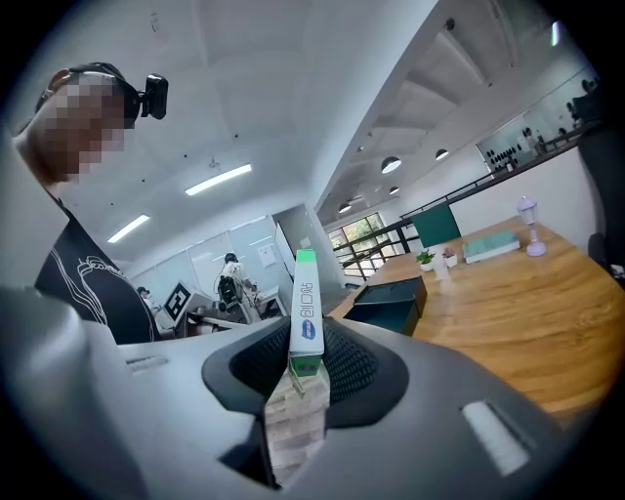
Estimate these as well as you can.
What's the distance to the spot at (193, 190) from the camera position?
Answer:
roughly 198.9 centimetres
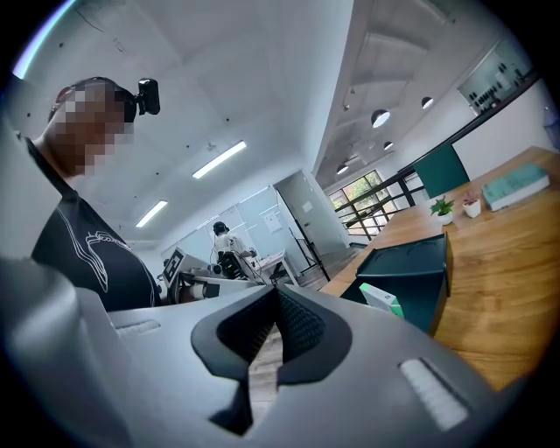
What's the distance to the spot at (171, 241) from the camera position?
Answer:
roughly 351.9 centimetres
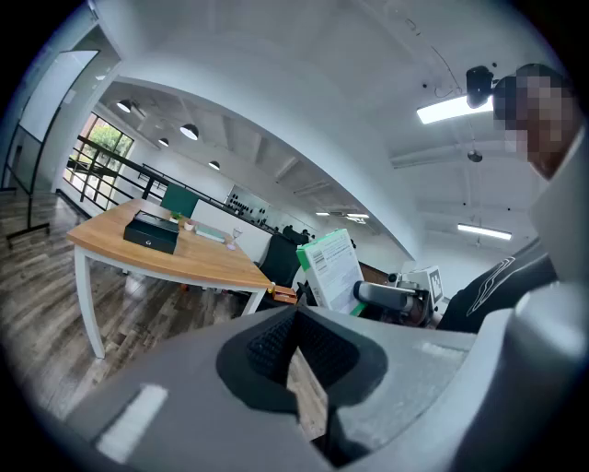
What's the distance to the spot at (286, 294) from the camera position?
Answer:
roughly 143.3 centimetres
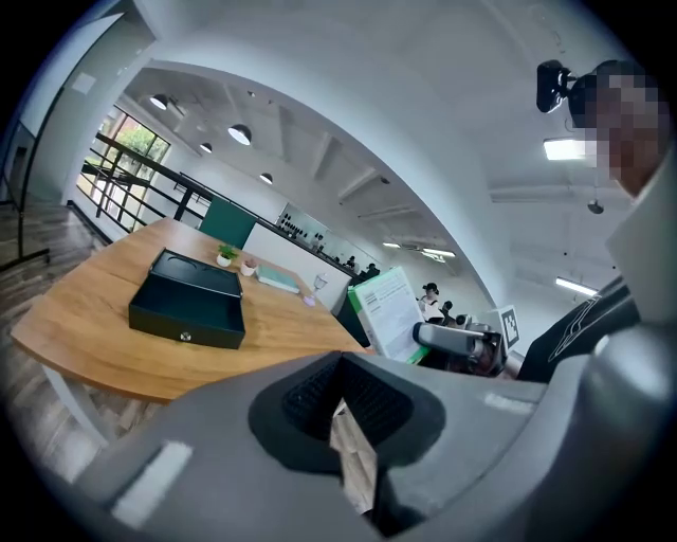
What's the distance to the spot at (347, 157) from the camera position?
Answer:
roughly 349.8 centimetres
